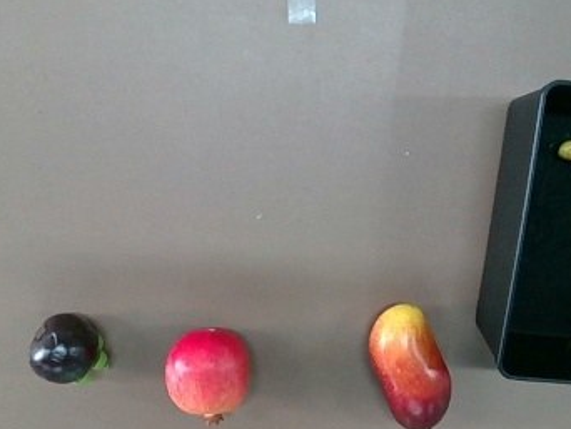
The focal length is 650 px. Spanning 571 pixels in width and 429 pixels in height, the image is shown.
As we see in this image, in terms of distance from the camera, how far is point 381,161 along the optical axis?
591 mm

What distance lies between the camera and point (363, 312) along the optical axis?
61.2cm

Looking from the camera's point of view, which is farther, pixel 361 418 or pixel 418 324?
pixel 361 418

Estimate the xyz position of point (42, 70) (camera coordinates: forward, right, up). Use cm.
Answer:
(57.8, -21.5, 12.7)

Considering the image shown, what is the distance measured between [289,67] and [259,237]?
0.156 m

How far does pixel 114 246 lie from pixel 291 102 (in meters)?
0.209

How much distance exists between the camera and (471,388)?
624 millimetres

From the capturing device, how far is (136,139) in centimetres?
58.7

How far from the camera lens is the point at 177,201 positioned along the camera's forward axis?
59.5 centimetres

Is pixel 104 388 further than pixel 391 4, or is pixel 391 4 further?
pixel 104 388

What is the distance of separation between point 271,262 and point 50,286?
20.8 cm

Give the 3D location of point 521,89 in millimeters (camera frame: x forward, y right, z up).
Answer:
(584, 213, 113)

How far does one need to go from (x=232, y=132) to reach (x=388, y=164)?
0.144 metres

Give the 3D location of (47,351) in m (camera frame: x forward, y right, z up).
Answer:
(0.562, -0.208, -0.120)

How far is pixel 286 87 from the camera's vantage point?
0.581m

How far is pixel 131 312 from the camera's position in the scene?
61.1cm

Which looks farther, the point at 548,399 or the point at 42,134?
the point at 548,399

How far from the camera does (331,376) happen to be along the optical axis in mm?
620

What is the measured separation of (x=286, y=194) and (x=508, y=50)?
236 millimetres

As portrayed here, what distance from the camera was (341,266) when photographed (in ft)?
1.985

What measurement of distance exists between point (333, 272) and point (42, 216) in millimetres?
273
